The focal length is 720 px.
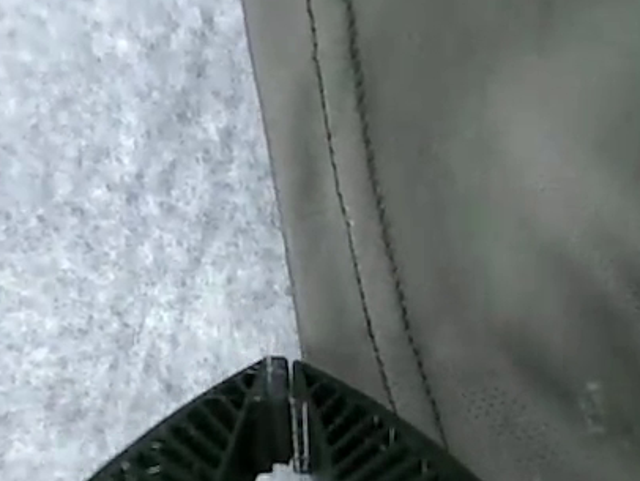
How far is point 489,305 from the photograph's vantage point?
128mm

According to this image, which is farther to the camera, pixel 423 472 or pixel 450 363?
pixel 450 363

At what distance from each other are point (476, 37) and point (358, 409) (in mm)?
70

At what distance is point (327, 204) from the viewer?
0.428 feet

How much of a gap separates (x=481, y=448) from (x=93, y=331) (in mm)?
76

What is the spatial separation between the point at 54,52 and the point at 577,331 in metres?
0.11

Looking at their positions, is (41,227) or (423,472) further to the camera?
(41,227)

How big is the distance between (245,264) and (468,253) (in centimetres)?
4.2

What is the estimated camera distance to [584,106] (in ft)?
0.42

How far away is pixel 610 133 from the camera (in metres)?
0.13

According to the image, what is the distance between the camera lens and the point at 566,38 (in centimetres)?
13.0

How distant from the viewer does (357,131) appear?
13.1 centimetres

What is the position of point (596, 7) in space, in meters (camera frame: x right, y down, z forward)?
(0.049, -0.041, 0.129)

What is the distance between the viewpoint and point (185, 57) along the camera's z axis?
0.14m

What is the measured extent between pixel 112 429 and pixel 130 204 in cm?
4.4

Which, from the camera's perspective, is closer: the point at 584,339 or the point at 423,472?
the point at 423,472

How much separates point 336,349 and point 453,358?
0.02 metres

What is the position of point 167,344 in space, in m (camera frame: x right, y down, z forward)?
(-0.029, 0.020, 0.137)

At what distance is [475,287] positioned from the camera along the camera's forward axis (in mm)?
129

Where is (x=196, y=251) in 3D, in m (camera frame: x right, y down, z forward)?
(-0.024, 0.002, 0.137)

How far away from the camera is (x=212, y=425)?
0.356 feet
